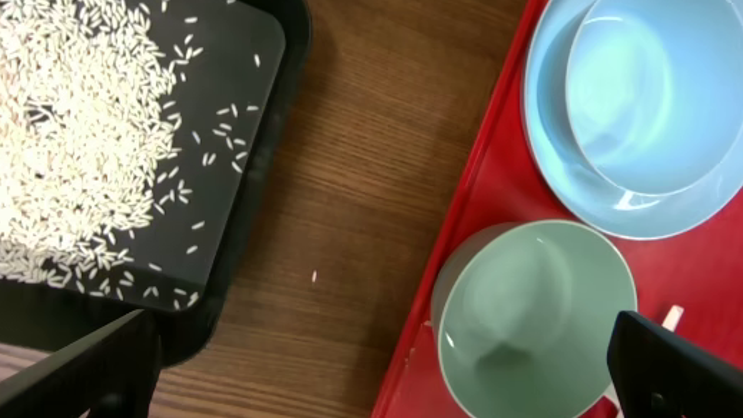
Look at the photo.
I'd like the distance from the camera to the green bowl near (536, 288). Around 29.3 cm
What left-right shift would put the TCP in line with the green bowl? Right 9.4 cm
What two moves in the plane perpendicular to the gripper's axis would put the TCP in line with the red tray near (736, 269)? Right 25.6 cm / down 14.2 cm
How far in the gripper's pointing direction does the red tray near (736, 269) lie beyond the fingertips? Around 20.1 cm
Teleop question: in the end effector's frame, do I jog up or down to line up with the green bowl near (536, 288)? Down
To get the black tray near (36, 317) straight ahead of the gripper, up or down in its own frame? Down
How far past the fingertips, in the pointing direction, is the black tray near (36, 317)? Around 8.9 cm
